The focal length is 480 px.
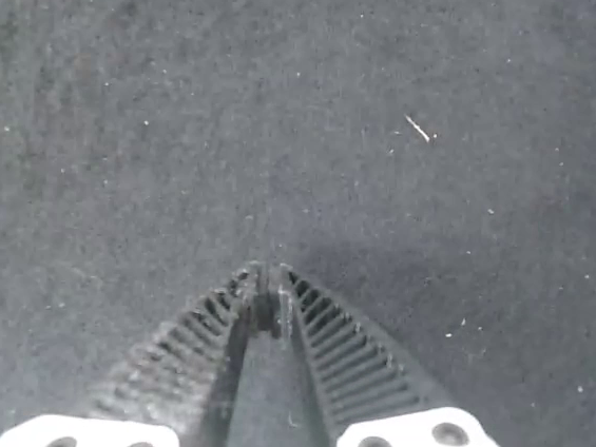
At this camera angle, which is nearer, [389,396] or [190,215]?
[389,396]

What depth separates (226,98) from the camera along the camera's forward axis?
0.459 feet

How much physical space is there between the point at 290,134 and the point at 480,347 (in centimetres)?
8.0

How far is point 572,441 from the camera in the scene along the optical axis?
13.2cm

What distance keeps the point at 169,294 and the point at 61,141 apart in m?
0.056

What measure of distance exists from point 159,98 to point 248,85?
0.087ft

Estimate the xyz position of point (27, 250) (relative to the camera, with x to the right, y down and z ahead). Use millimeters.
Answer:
(-79, 8, 141)

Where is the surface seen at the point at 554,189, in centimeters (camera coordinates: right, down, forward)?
(7.1, -0.9, 13.2)

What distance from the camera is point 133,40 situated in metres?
0.144

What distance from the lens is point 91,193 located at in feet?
0.462

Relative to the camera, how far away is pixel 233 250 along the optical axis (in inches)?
5.39

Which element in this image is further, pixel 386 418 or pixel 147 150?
pixel 147 150

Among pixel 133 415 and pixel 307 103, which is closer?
pixel 133 415

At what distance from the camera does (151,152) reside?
0.140 metres

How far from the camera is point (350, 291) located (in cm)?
13.5

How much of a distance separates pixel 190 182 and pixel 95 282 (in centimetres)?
3.9

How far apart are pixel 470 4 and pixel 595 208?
6.7cm

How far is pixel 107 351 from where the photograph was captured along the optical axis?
138 millimetres

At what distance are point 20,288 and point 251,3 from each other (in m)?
0.107

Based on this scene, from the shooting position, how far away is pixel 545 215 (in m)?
0.132

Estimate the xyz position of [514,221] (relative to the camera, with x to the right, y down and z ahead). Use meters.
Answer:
(0.060, 0.000, 0.132)
